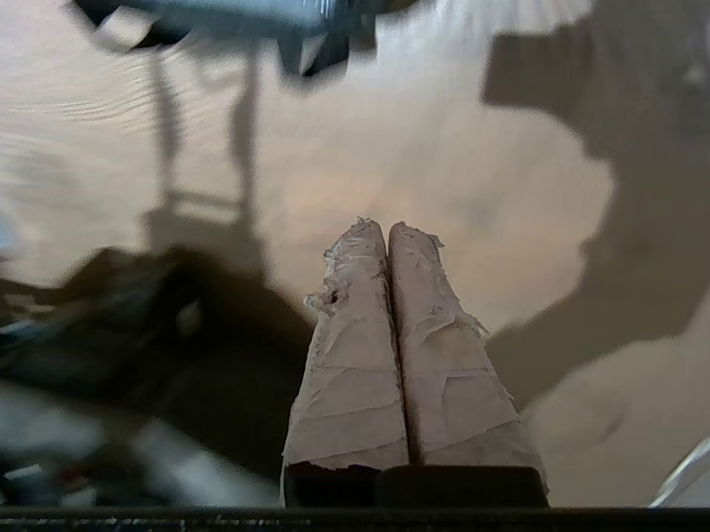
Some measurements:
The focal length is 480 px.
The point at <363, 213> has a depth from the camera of 530mm.
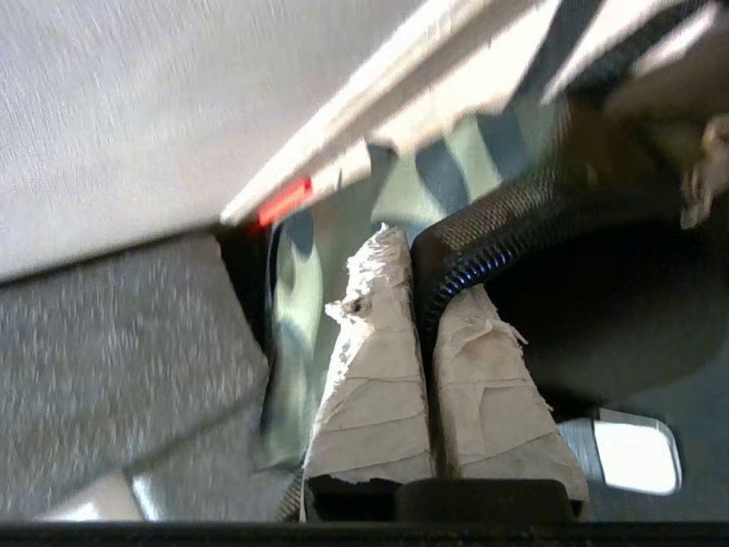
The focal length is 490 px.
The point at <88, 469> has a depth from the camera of 591mm.
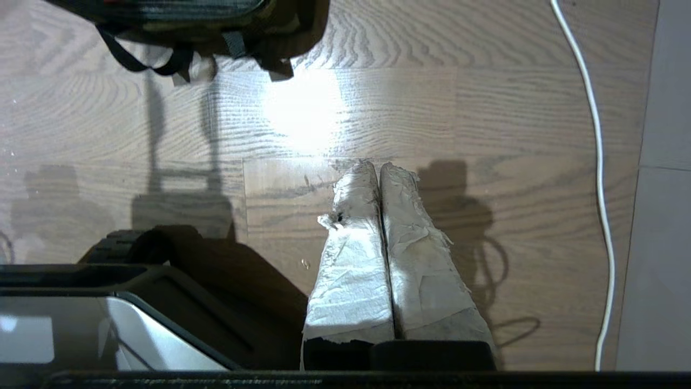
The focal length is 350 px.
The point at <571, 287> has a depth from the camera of 564mm.
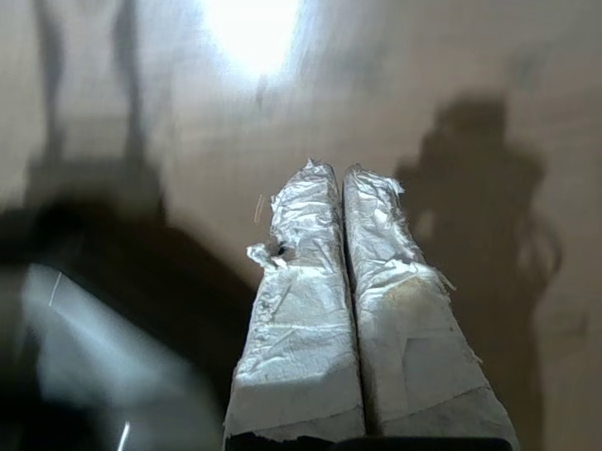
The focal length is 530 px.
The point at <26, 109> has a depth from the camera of 609mm.
